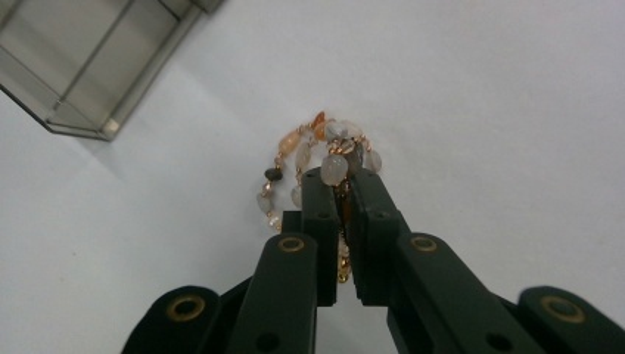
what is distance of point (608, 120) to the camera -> 13.2 centimeters
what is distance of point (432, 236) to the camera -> 7.6 centimeters
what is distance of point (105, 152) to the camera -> 14.9 centimeters
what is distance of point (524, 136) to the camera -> 13.4 centimeters
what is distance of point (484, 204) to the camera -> 13.4 centimeters
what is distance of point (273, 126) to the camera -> 14.3 centimeters
